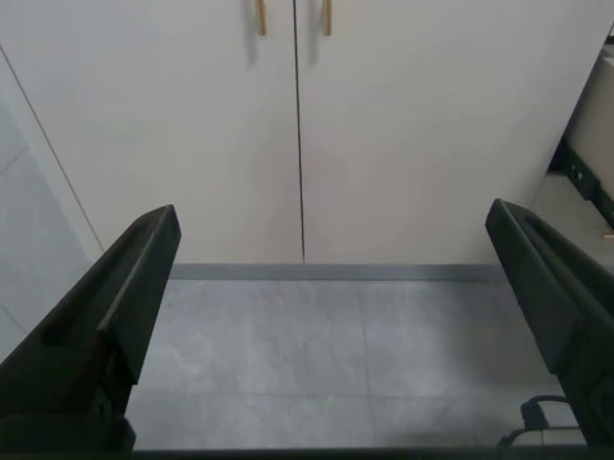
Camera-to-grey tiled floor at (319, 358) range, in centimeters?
84.4cm.

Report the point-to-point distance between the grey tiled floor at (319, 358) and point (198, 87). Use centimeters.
55.8cm.

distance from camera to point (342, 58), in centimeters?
57.4cm.

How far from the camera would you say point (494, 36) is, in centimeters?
55.3cm.

